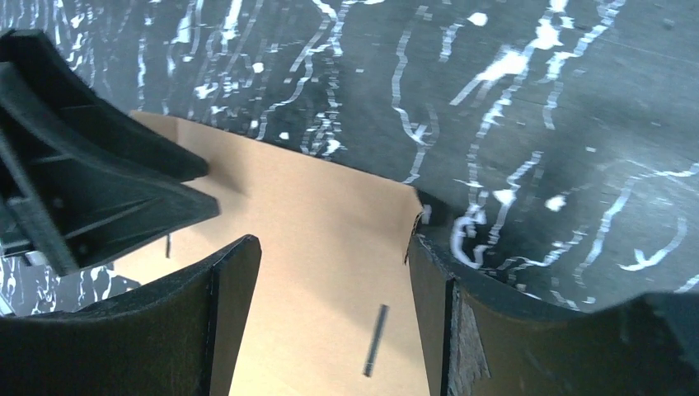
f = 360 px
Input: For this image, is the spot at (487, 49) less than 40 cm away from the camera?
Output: yes
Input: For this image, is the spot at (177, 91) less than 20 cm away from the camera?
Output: no
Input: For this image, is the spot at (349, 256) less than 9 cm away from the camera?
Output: no
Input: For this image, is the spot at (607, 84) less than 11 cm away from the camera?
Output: no
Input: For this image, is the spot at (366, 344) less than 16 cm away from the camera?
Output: no
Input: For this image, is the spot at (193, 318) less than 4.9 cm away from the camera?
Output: no
